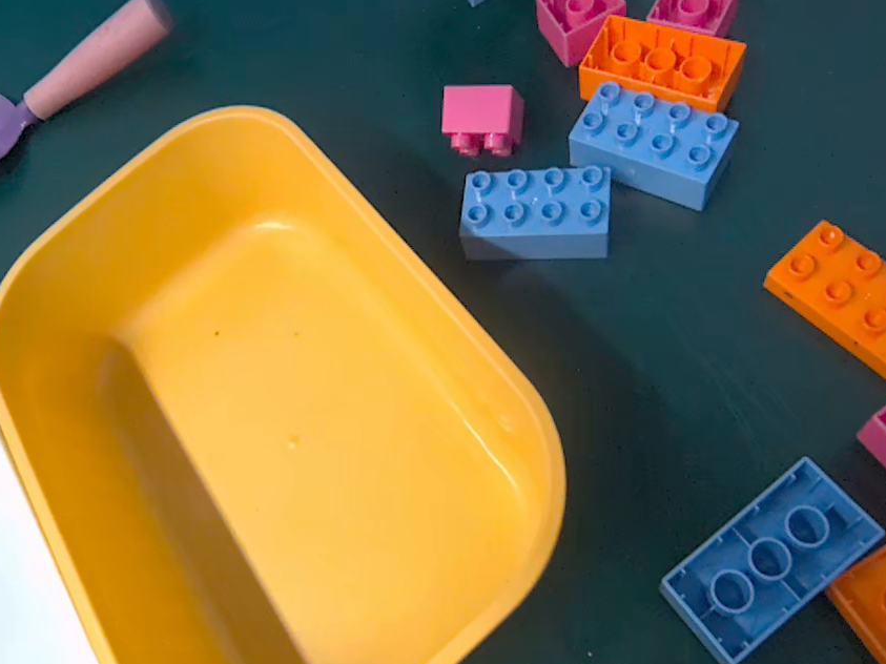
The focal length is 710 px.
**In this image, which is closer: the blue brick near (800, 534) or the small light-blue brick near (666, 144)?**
The blue brick.

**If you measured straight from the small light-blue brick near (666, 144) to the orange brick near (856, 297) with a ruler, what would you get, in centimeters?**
9.4 cm.

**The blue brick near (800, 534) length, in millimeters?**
66 mm.

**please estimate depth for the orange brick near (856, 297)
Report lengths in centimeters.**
26.8 cm.

